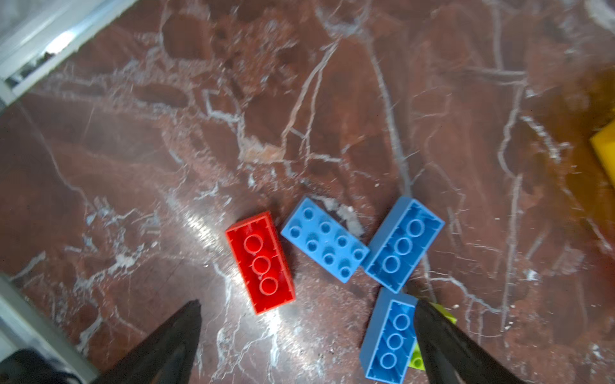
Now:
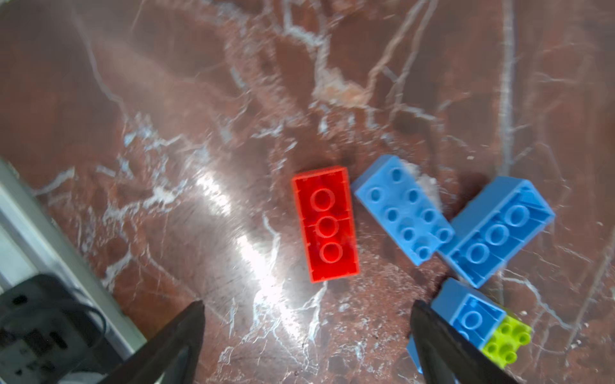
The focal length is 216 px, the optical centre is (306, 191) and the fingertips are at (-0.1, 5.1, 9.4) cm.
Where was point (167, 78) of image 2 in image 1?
[118, 166]
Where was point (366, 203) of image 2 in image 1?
[291, 239]
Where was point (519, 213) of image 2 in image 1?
[417, 225]
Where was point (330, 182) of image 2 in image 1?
[257, 228]
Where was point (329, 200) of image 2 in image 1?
[259, 243]
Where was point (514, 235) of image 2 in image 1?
[417, 244]
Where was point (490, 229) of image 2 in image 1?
[396, 242]
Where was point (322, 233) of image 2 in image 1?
[258, 271]
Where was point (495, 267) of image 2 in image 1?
[408, 273]
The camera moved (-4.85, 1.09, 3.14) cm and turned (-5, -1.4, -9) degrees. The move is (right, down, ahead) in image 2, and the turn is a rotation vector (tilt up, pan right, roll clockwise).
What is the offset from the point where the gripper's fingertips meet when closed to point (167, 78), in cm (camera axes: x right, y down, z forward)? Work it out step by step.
In image 1: (118, 166)
Lens distortion: small, but non-square pixels can throw off triangulation
Depth ≈ 13.3 cm
Right of the camera ≈ -8.6 cm
Down from the camera ≈ -6.5 cm
From the fingertips = (right, down, depth) − fingertips = (-8.6, -6.5, 13.3) − (-0.1, 5.1, 9.4) = (-8.5, -11.6, 3.9) cm
Would closing now pinch that exact spot? no
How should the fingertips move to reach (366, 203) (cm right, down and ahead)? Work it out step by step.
In image 1: (291, 239)
Lens distortion: small
With the camera's turn undone = (291, 239) rotated by (5, 1.4, 9) degrees = (291, 217)
Shift in x = 291 − 366 = -75 px
Pixels from centre = 291 − 306 = -15 px
Depth = (focal length × move right − pixels from centre × move ahead) / shift = (216 × (-4.85) − (-15) × 3.14) / (-75) = (-1047.6 − (-47.1)) / (-75) = -1000.5 / (-75) = 13.3 cm
Right of the camera = (x − centre x) × depth / focal length = (366 − 306) × 13.3 / 216 = 3.7 cm
Down from the camera = (y − centre y) × depth / focal length = (203 − 191) × 13.3 / 216 = 0.7 cm
From the fingertips = (right, down, depth) − fingertips = (3.7, 0.7, 13.3) − (-0.1, 5.1, 9.4) = (3.8, -4.4, 3.9) cm
Would closing now pinch that exact spot? no
